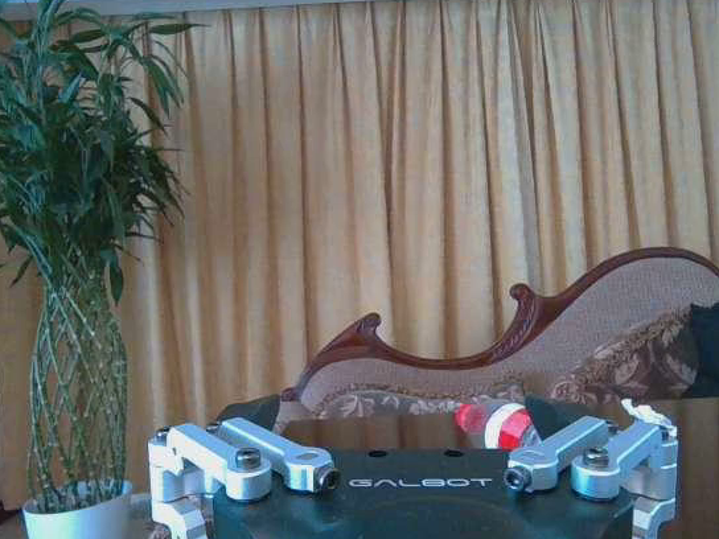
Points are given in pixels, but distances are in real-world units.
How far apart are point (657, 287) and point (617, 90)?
112.1 cm

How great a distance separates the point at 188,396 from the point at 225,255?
2.175ft

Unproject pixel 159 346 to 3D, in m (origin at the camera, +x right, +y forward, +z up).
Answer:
(-0.904, 2.373, -0.352)

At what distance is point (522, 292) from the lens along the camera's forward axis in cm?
186.1

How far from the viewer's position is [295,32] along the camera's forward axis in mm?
2453

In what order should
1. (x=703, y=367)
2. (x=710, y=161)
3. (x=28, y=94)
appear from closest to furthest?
1. (x=703, y=367)
2. (x=28, y=94)
3. (x=710, y=161)

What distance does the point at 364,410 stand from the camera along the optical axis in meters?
1.558

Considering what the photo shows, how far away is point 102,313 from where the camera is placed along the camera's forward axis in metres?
1.806

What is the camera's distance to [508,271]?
7.724 ft

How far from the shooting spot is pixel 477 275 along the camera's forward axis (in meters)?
2.368

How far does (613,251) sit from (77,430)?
7.493 feet

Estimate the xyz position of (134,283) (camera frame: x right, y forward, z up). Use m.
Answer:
(-1.022, 2.396, -0.065)

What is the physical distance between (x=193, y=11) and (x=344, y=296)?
59.20 inches

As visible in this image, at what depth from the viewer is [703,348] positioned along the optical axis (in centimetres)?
137.6

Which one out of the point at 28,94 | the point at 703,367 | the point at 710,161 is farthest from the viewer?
the point at 710,161

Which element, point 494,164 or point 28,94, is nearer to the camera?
point 28,94

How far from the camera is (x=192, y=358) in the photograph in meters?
2.353

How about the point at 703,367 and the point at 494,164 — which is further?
the point at 494,164

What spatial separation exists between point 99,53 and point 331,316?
56.28 inches

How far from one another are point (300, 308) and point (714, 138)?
6.879 ft

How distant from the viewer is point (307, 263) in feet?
7.918

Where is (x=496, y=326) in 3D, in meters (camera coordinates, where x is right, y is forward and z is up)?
(0.628, 2.340, -0.263)

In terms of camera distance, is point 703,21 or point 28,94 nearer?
point 28,94
